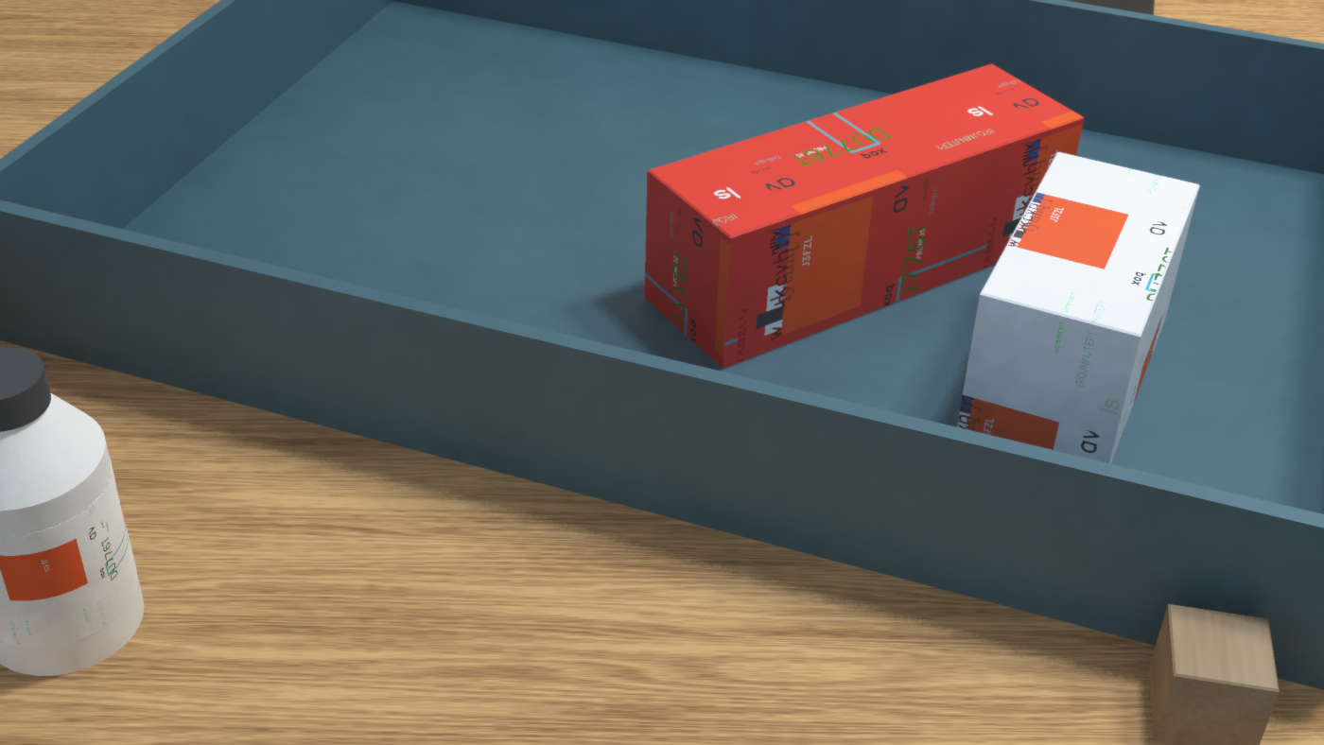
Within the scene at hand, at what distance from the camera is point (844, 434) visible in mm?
615

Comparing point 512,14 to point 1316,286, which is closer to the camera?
point 1316,286

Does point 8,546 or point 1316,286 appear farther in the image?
point 1316,286

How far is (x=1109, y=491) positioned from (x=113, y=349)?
43.6 centimetres

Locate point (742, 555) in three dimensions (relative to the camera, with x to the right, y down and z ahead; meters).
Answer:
(0.032, 0.073, 0.655)

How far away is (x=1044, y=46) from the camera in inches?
36.08

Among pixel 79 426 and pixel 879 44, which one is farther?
pixel 879 44

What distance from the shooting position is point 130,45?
3.276 ft

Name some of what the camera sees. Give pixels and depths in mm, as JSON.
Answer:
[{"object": "box", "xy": [846, 210], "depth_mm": 737}]

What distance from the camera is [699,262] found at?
734 millimetres

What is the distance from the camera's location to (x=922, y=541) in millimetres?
632

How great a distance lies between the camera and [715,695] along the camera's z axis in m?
0.596

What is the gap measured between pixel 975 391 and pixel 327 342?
0.274 metres

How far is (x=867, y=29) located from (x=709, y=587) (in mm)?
430

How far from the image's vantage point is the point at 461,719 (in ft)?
1.918

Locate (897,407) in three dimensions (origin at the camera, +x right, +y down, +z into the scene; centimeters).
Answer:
(10.5, 1.6, 72.8)

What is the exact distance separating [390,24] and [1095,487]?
60.3 centimetres

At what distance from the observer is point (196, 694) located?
0.591 meters
